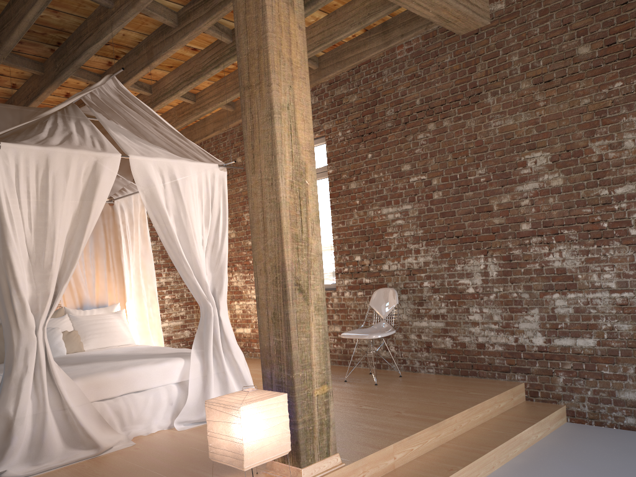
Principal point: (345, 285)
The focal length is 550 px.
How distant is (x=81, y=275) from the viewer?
5.91 m

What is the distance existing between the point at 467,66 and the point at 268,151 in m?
2.86

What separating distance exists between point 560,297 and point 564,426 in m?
1.06

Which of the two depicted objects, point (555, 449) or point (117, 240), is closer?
point (555, 449)

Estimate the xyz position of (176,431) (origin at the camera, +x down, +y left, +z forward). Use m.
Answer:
(1.10, 1.27, 4.13)

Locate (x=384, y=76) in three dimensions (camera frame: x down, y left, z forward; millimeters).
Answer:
(-2157, -391, 5649)

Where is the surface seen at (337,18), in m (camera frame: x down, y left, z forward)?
(-2.52, 0.08, 5.17)

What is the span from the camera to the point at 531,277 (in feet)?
15.5

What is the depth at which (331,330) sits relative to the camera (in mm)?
6434

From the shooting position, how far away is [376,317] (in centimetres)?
572

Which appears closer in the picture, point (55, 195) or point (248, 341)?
point (55, 195)

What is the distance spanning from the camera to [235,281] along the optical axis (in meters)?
7.66

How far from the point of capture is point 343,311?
20.6 feet

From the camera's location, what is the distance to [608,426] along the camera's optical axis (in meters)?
4.39

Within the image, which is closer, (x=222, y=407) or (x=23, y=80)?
(x=222, y=407)

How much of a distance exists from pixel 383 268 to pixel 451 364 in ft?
4.11

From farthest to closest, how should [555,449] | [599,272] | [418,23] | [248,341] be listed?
[248,341] → [418,23] → [599,272] → [555,449]

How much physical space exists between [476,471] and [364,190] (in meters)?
3.35

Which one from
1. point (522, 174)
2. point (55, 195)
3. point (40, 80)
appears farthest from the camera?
point (40, 80)

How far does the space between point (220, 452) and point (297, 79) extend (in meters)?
2.04

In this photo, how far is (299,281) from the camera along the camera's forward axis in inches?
118

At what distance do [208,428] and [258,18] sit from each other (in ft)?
7.20

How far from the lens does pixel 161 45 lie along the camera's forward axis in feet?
16.8
